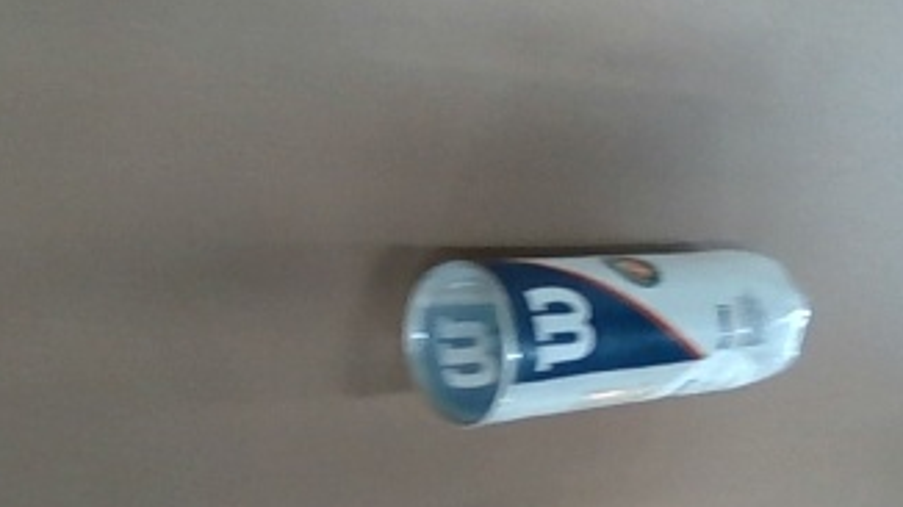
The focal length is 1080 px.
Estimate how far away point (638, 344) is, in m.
0.50
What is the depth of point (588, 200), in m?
0.55
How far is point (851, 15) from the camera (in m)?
0.60
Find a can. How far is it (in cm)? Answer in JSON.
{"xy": [513, 339], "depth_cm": 46.2}
